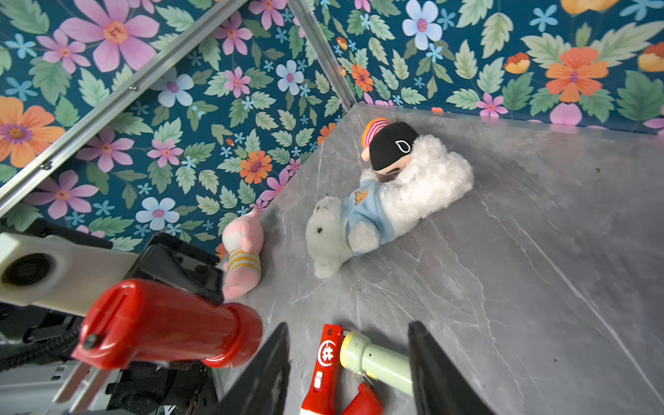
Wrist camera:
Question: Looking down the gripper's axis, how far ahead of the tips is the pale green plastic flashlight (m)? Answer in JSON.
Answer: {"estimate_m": 0.132}

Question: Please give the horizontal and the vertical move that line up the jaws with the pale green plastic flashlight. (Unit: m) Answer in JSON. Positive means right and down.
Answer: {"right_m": 0.029, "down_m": 0.229}

